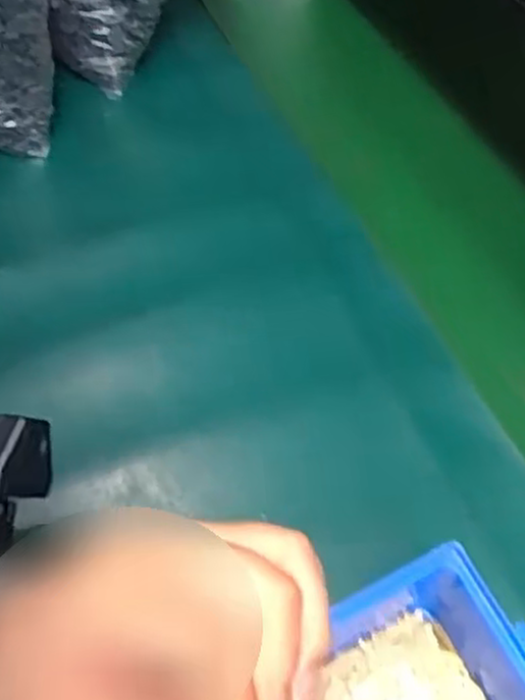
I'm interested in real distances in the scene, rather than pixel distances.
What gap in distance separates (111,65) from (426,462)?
375mm

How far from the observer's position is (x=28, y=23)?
47.2 cm

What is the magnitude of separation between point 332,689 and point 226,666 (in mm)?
139

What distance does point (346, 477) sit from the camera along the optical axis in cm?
40.9

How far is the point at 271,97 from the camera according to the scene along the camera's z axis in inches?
22.87

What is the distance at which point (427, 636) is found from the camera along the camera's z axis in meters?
0.352

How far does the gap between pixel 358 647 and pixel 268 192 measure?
302 mm

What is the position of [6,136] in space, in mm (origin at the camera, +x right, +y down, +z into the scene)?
(-185, -154, 510)

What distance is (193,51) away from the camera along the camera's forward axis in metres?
0.606

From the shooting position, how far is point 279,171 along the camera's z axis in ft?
1.756

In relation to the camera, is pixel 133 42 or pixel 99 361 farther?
pixel 133 42

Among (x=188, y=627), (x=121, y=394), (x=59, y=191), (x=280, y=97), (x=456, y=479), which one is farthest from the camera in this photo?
(x=280, y=97)

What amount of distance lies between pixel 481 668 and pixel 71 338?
0.910ft

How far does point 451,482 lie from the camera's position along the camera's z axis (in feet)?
1.307

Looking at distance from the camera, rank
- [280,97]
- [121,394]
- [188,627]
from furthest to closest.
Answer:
[280,97] > [121,394] > [188,627]

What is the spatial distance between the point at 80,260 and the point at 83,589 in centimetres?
29.1

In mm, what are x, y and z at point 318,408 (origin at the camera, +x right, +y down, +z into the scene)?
(31, 30, 426)

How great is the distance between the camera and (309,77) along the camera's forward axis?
0.593m

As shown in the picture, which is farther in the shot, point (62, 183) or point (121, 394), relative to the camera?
point (62, 183)

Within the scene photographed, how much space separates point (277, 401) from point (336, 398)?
3.4cm

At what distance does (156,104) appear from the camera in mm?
571

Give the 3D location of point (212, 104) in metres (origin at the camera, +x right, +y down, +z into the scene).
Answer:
(-0.041, -0.200, 0.575)

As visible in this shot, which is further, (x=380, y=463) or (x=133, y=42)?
(x=133, y=42)
